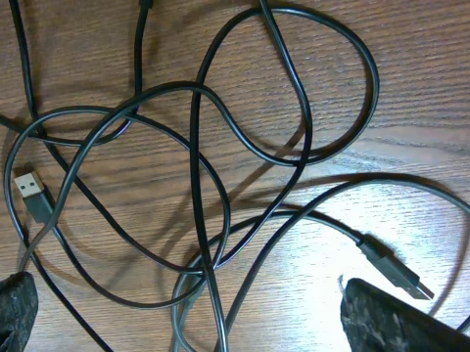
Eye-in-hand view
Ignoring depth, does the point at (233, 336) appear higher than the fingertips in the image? no
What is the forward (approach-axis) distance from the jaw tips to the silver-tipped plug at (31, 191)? 0.087 m
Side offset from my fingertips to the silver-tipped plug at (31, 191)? 0.091 m left
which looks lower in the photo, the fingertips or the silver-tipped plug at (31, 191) the fingertips
